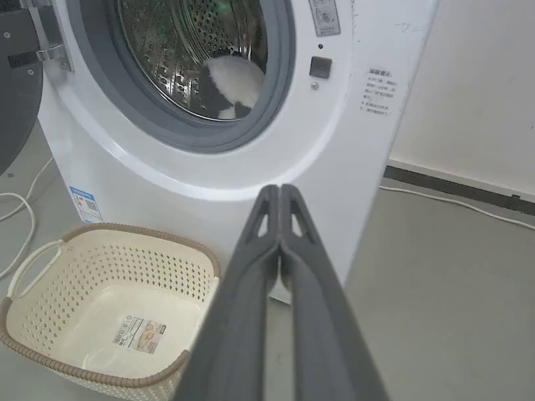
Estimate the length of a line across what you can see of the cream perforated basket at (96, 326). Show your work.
True size ≈ 25.6 cm
Edges: (74, 381), (137, 227)
Apparent size = √((137 − 74)² + (381 − 227)²) = 166 px
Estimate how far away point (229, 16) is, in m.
0.75
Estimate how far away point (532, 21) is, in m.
0.66
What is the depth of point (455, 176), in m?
0.91
